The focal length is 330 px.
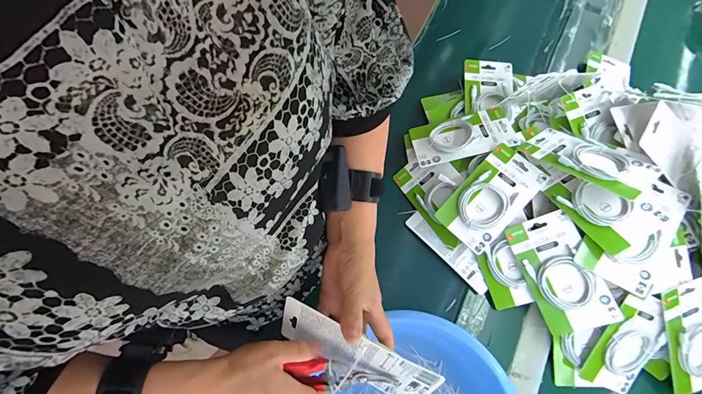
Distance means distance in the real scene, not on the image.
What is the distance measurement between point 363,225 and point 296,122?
0.201 metres

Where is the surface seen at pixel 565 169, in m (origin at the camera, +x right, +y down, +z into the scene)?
(0.346, -0.045, 0.537)

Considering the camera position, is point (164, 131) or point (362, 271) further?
point (362, 271)

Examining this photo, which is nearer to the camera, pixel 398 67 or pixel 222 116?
pixel 222 116

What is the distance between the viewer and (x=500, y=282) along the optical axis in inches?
22.82

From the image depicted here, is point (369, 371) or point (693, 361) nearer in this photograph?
point (369, 371)

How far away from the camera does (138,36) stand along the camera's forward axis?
148mm

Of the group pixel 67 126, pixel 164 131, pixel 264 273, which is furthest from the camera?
pixel 264 273

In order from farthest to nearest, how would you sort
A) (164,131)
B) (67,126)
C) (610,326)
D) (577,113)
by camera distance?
(577,113)
(610,326)
(164,131)
(67,126)

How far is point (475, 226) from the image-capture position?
56.6 cm

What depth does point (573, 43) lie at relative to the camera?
0.774 meters

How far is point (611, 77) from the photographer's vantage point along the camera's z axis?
743 mm

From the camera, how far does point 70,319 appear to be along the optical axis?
160mm

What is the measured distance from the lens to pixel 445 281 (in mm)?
600

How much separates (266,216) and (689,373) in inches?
27.82

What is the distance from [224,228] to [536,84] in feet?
1.993

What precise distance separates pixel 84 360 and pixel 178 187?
236 mm

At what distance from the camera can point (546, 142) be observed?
23.45 inches

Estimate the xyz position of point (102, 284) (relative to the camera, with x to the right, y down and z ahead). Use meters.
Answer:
(-0.122, 0.043, 0.164)

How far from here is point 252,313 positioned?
0.389 metres

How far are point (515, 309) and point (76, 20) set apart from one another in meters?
0.665

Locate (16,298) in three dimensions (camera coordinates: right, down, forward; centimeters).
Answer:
(-14.6, 4.4, 14.6)

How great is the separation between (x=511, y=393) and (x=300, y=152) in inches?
16.84
